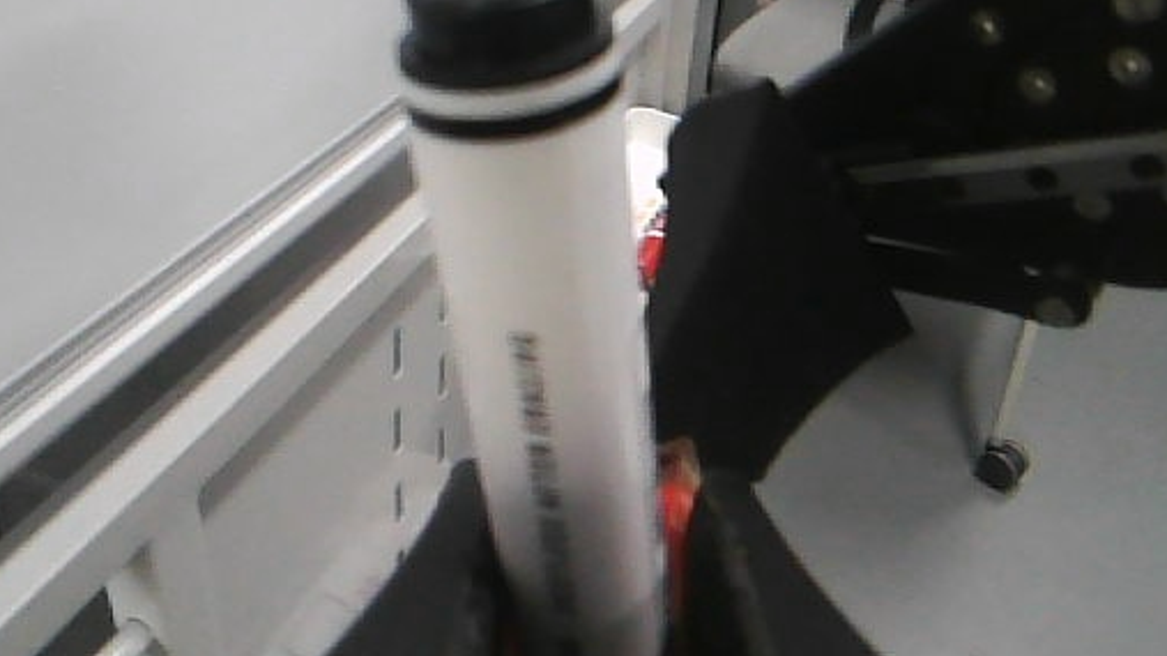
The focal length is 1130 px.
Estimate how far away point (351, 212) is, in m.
0.388
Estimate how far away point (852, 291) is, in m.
0.192
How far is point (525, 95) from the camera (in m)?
0.075
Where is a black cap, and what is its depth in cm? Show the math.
Location: (500, 14)
Edges: (413, 18), (601, 18)
Size in pixels = 601 - 413 = 188 px
True size: about 1.3 cm
Depth = focal length * true size / size in pixels = 1130 * 1.3 / 188 = 7.8 cm
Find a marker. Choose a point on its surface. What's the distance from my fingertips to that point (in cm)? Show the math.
Where the fingertips would meet: at (598, 550), depth: about 11.6 cm
Marker: at (516, 107), depth: about 7.6 cm
Forward = object depth - fingertip depth = 7.6 - 11.6 = -4.0 cm
Right of the fingertips: about -0.5 cm
Down from the fingertips: about -4.1 cm
Straight-line distance = sqrt(forward^2 + right^2 + down^2) = sqrt((-4.0)^2 + (-0.5)^2 + (-4.1)^2) = 5.7 cm
